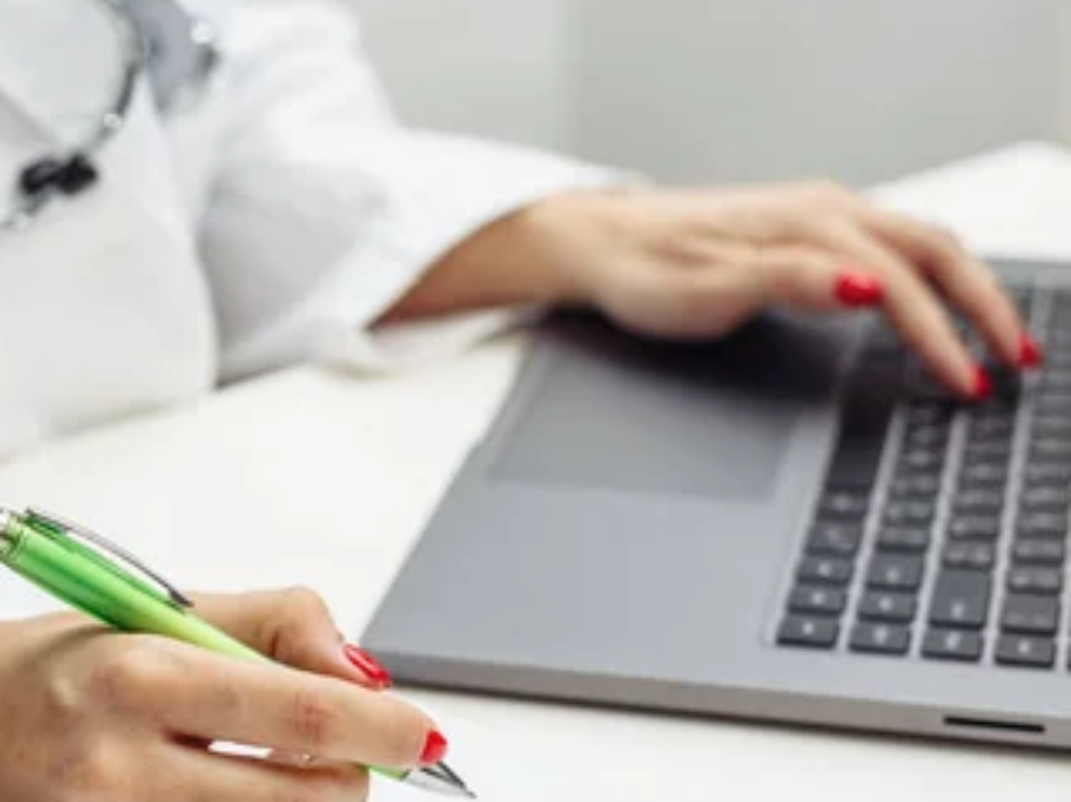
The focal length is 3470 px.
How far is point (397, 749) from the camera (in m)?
0.776
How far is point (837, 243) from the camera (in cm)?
110.0
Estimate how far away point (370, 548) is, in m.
0.973
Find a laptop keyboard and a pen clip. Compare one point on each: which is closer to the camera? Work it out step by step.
Laptop keyboard: at (1002, 505), depth: about 94.9 cm
Pen clip: at (109, 552), depth: about 79.6 cm
Depths: 79.6 < 94.9
Closer: pen clip
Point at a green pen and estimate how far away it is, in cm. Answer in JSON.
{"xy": [132, 598], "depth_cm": 79.0}
